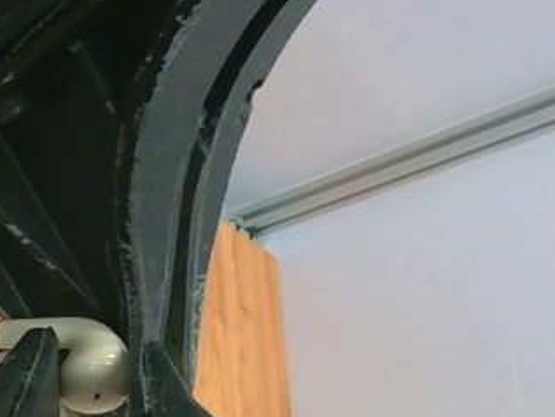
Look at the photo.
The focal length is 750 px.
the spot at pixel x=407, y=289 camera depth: 0.833 m
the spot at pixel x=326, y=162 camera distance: 0.880 m
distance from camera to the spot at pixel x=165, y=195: 0.128 m
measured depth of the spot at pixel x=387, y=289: 0.846 m
